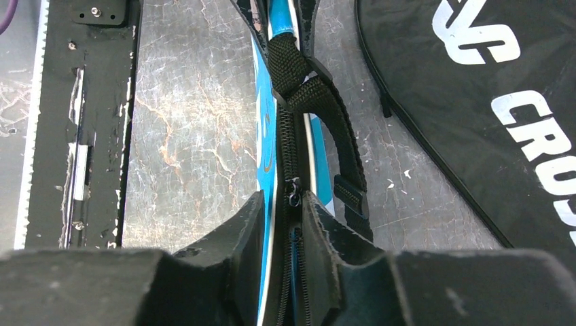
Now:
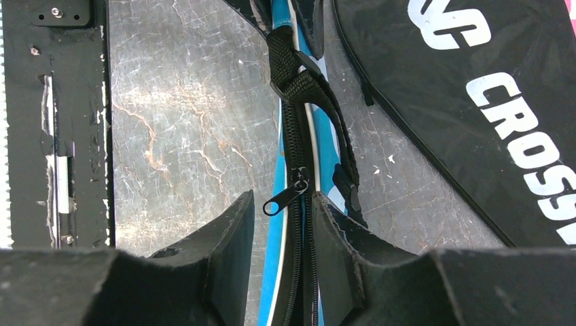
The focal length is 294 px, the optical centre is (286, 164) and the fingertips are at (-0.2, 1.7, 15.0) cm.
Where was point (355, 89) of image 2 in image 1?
[374, 100]
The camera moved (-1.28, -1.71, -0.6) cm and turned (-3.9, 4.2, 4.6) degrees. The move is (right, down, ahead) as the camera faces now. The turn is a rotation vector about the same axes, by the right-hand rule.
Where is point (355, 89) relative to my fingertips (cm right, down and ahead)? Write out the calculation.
Same point in image 1: (374, 100)
Lens distortion: small
Without the rotation = (374, 100) rotated by (3.9, -4.2, -4.6) degrees = (346, 74)
Shift in y = 74 - 89 = -15 px
Pixels from centre = 74 - 164 = -90 px
Depth = (focal length · move down - pixels from centre · move ahead) / shift = (294 · (-1.71) - (-90) · (-0.6)) / (-15) = (-502.74 - 54) / (-15) = -556.74 / (-15) = 37.1 cm
Right of the camera = (x - centre x) · depth / focal length = (355 - 286) · 37.1 / 294 = 8.7 cm
Down from the camera = (y - centre y) · depth / focal length = (89 - 164) · 37.1 / 294 = -9.5 cm
Offset = (right, down, depth) - fingertips = (8.7, -9.5, 37.1) - (-0.2, 1.7, 15.0) = (8.9, -11.2, 22.1) cm
Between the fingers? no
